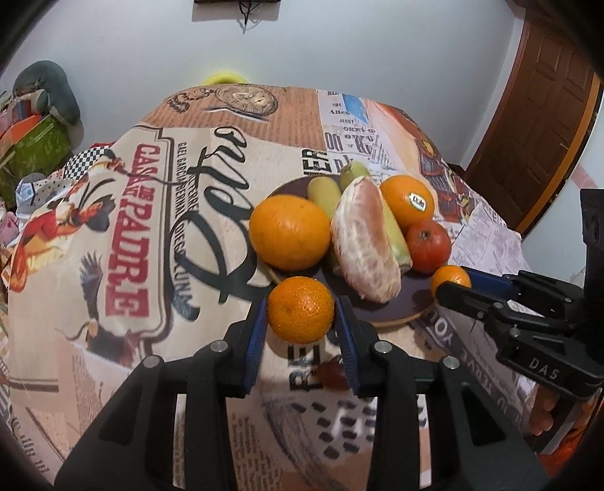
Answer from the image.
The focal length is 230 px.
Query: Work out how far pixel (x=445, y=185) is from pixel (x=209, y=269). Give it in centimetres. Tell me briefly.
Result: The actual distance between pixel (x=445, y=185) and pixel (x=209, y=269) is close to 40.6 centimetres.
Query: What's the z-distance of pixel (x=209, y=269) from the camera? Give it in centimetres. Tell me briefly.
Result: In this image, the depth of pixel (x=209, y=269) is roughly 17.9 centimetres.
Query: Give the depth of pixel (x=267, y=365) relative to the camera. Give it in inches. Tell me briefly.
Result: The distance from the camera to pixel (x=267, y=365) is 5.7 inches.
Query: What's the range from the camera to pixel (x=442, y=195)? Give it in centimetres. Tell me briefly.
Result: The z-distance from the camera to pixel (x=442, y=195) is 31.5 centimetres.
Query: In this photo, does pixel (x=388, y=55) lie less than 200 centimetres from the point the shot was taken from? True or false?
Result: true
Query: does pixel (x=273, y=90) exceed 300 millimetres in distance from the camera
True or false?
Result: true
